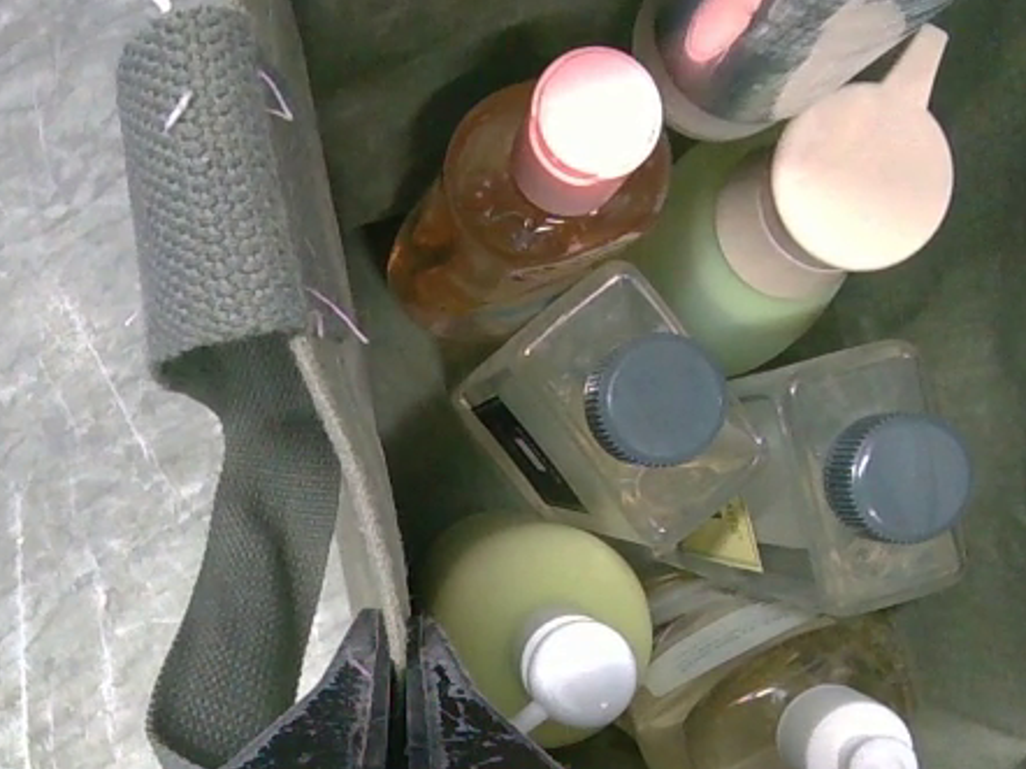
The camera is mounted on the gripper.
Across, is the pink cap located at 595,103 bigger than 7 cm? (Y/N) N
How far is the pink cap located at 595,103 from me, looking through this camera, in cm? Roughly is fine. ~21 cm
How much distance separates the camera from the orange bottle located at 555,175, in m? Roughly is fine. ~0.21 m
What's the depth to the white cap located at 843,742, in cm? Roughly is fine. ~23 cm
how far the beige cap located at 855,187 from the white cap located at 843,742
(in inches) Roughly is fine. ~6 in
